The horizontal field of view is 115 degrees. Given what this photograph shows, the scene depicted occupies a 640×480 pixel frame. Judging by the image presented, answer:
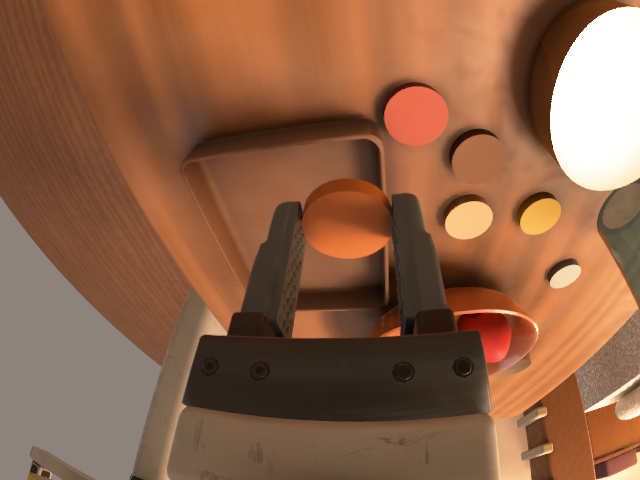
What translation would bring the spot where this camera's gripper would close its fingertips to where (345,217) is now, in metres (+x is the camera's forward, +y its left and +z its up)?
(-0.009, 0.002, -0.003)

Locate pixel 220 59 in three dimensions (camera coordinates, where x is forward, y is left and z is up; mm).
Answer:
(151, 55, 99)

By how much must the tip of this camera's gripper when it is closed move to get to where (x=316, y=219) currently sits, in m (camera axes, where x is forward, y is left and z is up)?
(-0.007, 0.013, -0.003)

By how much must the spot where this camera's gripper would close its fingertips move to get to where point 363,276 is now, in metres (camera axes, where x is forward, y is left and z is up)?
(0.139, -0.026, -0.042)

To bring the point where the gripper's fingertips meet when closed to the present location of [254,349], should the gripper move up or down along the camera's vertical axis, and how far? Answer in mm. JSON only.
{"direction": "down", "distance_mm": 37}

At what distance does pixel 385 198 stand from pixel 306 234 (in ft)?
0.11

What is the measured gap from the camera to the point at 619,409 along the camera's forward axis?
87.2cm

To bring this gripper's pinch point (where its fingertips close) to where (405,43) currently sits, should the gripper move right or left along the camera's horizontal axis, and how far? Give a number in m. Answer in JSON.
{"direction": "right", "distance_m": 0.032}

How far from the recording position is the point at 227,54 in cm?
14.8

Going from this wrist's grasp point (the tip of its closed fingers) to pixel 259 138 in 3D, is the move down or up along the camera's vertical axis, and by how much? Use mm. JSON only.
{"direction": "up", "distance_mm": 45}

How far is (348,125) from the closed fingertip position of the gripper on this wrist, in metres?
0.06

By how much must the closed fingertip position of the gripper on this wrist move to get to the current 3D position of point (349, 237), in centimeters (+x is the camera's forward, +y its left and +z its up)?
(-0.1, -0.1, -1.0)

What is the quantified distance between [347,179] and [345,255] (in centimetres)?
3.5

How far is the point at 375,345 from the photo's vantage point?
67 mm

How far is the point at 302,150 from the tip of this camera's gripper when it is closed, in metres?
0.07

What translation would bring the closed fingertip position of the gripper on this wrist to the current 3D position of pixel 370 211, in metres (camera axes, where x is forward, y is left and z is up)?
(-0.012, -0.008, -0.001)

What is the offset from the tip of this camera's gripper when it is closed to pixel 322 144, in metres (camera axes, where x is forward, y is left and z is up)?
(0.054, 0.010, 0.045)

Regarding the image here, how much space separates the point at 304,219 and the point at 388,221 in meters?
0.03

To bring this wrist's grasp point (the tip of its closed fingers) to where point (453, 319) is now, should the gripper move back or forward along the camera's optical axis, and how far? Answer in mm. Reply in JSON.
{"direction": "back", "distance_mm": 52}

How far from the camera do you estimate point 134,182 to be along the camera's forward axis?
0.709 feet
